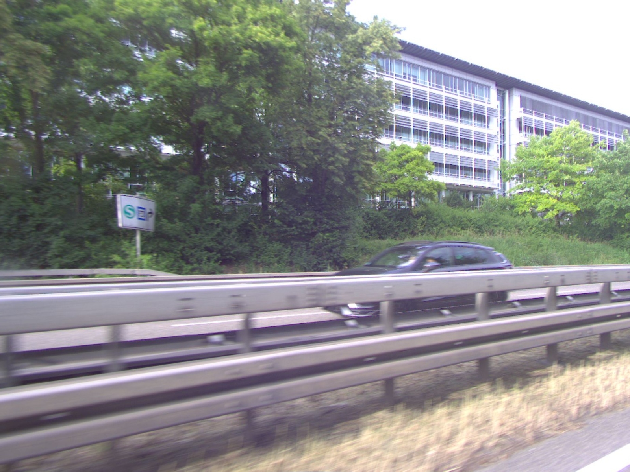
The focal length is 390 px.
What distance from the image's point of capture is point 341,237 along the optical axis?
19.3 m

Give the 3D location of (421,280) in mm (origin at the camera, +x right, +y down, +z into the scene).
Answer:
(954, 387, 3474)

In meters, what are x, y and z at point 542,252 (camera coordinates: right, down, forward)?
(15.63, 1.08, 26.58)

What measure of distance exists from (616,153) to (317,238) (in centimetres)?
3434

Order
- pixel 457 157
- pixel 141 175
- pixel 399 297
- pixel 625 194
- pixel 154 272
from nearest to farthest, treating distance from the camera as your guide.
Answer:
1. pixel 399 297
2. pixel 154 272
3. pixel 141 175
4. pixel 625 194
5. pixel 457 157

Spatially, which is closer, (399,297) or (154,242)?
(399,297)

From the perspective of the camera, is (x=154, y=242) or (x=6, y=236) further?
(x=154, y=242)

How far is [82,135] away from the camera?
12.9 metres

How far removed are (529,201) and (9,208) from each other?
4195 cm

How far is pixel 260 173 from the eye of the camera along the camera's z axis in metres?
15.7

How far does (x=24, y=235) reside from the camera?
12.9 m

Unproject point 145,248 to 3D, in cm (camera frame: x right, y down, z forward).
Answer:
(-690, 50, 1585)

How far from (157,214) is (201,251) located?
7.18 ft

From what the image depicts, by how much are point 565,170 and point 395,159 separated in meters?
24.9

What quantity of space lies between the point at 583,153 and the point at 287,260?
1505 inches

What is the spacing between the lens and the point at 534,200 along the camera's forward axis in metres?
39.8

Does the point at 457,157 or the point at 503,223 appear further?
the point at 457,157

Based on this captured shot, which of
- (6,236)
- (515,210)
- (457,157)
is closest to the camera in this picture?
(6,236)

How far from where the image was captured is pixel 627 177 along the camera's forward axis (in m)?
33.2

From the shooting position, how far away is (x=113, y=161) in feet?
46.5

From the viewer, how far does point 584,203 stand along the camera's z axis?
121 ft

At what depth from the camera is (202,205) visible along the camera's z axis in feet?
51.0

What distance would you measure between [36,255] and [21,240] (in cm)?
66
